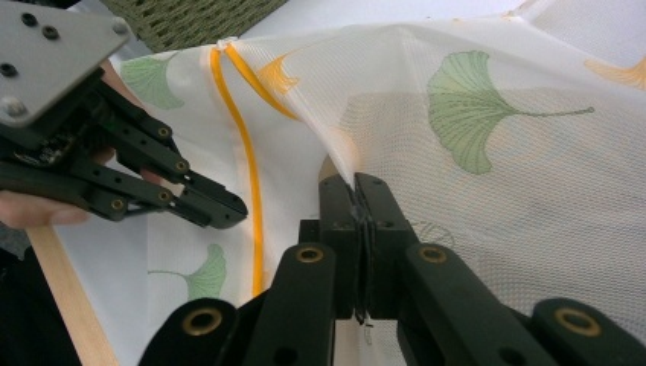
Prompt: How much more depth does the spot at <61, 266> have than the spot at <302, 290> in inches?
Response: 7.6

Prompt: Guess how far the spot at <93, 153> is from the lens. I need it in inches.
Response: 7.3

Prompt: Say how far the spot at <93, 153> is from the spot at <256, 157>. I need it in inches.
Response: 4.4

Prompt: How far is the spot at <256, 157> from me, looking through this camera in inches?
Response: 10.5

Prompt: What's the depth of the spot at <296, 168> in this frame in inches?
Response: 10.1

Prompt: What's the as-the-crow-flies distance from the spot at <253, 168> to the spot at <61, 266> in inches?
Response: 6.5

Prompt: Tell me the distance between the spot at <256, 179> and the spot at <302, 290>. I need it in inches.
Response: 8.1

